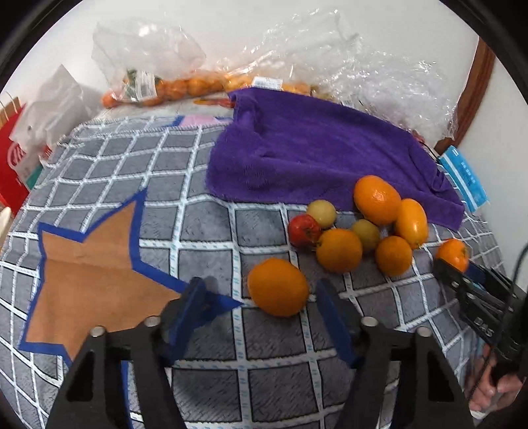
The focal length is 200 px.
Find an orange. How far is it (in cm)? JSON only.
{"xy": [277, 286], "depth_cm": 10.4}
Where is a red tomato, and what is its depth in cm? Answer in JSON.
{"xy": [303, 228], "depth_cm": 13.7}
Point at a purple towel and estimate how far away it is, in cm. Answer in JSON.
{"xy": [288, 148], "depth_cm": 21.5}
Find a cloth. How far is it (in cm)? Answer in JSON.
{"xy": [251, 368], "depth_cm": 9.1}
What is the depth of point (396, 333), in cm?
6.3
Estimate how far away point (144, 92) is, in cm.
22.4
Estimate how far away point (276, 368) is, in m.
0.09
